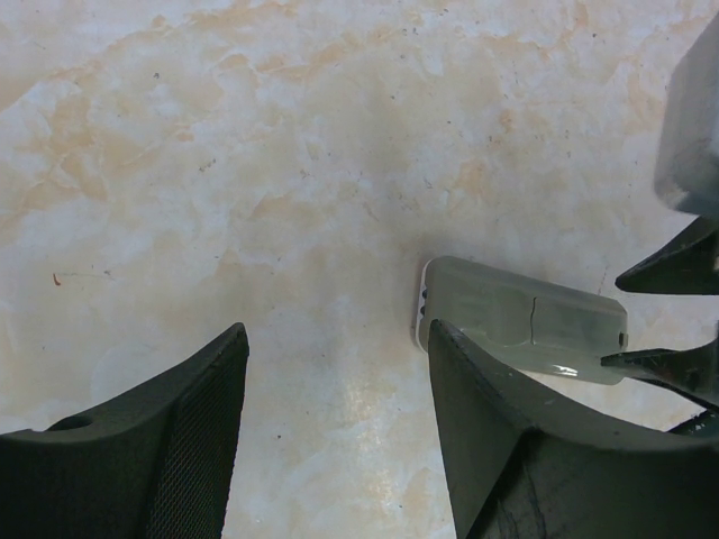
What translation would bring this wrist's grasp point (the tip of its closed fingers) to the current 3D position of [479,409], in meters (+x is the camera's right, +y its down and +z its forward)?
(0.029, 0.008, -0.052)

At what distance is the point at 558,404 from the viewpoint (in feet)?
0.286

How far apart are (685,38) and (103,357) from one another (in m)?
0.450

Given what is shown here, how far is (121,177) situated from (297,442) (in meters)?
0.135

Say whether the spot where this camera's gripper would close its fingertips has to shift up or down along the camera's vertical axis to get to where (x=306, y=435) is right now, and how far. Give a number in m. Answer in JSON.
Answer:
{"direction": "down", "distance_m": 0.054}

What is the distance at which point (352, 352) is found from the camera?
22.9 centimetres

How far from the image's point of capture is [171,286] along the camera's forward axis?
7.84 inches

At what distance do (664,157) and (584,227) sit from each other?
0.677ft

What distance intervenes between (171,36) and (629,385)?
0.317m

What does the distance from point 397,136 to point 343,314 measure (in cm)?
9.9

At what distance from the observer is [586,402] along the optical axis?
0.285m

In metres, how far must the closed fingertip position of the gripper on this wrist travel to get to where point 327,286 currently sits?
0.080

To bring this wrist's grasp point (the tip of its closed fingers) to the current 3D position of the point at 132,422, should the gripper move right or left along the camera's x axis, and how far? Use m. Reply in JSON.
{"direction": "left", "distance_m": 0.029}

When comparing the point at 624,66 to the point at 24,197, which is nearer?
the point at 24,197

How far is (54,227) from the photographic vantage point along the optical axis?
0.184 meters

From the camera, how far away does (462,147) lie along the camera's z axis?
0.272 meters

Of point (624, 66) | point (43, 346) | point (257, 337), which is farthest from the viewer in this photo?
point (624, 66)

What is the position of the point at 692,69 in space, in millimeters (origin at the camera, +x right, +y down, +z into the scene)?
(72, -43, 106)

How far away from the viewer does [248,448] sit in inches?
7.99

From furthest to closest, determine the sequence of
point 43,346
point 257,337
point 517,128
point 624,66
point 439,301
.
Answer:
point 624,66
point 517,128
point 439,301
point 257,337
point 43,346

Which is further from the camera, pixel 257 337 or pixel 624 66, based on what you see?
pixel 624 66

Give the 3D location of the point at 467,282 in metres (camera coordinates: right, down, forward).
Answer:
(0.052, 0.006, 0.236)

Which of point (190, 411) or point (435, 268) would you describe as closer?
point (190, 411)

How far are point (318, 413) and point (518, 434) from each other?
153 millimetres

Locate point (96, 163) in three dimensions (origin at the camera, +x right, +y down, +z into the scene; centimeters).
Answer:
(-10.8, -4.3, 19.3)

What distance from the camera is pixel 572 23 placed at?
1.068 ft

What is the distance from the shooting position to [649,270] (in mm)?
222
